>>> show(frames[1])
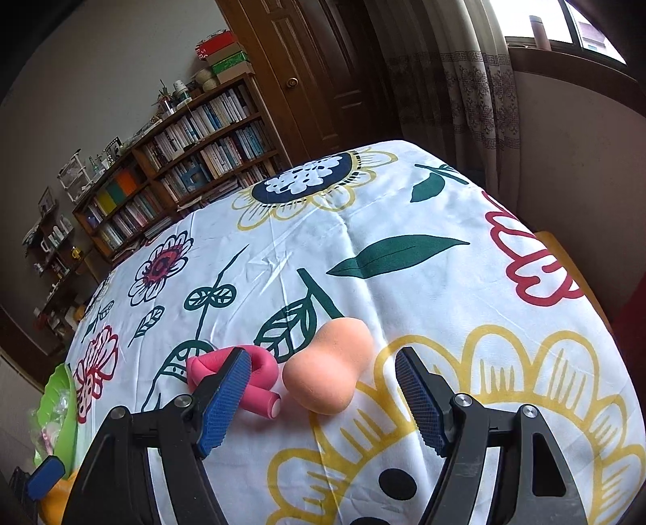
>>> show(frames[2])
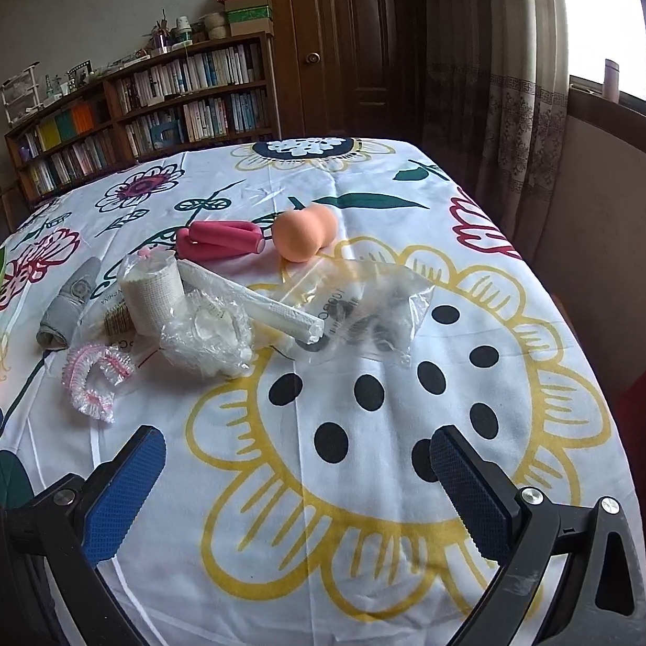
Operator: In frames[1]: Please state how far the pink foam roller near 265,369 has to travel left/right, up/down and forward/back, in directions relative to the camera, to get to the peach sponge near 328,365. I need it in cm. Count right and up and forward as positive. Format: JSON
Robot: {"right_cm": 3.8, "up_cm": 1.4, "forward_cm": -3.0}
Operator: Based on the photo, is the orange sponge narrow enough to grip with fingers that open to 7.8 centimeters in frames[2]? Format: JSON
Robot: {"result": true}
